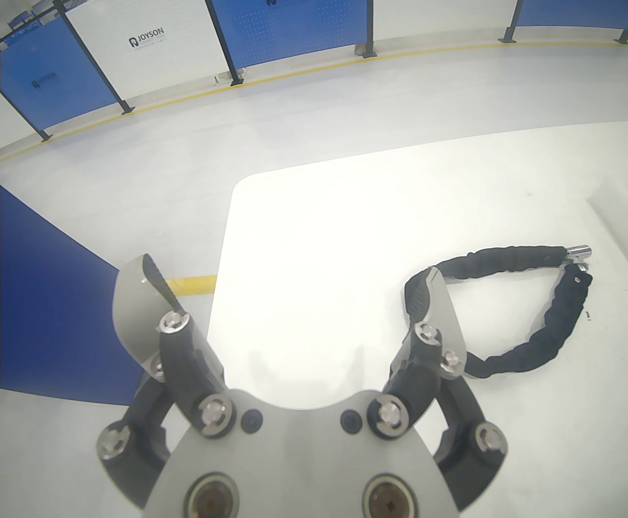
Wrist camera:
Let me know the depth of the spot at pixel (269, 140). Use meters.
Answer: 1.79 m
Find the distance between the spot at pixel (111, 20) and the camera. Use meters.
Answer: 1.97 m
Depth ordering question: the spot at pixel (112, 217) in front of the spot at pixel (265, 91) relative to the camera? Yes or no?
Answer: Yes
